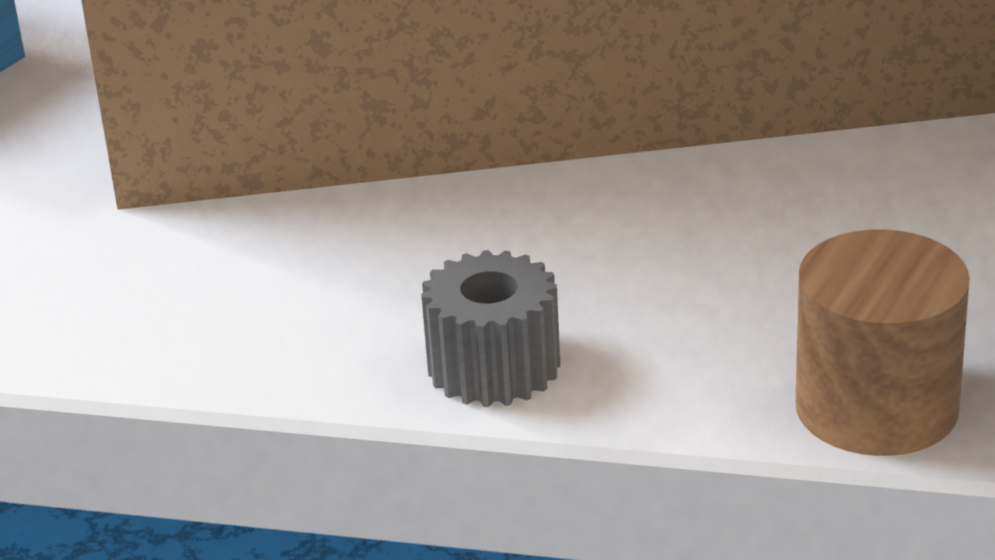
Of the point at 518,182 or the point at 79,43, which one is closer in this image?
the point at 518,182

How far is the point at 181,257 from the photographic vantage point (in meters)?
0.510

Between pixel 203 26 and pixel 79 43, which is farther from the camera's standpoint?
pixel 79 43

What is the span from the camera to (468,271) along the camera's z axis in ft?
1.518

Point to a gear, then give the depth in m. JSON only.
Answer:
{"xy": [491, 327], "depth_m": 0.449}

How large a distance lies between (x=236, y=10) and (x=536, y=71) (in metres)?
0.071

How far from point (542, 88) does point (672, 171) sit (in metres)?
0.037

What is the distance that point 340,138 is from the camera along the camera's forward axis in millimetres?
525

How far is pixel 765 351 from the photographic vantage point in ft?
1.536

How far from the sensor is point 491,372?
17.89 inches

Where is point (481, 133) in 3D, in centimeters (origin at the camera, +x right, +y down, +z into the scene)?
(-0.4, -3.4, 52.9)

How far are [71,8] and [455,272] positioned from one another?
20.2 centimetres

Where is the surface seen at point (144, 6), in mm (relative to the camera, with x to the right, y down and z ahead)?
(-78, -61, 501)

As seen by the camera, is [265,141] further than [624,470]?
Yes

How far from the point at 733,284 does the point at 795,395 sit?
0.145 feet

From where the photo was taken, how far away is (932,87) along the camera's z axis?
1.765ft

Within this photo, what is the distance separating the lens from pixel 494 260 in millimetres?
465

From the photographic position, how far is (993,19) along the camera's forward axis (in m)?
0.530
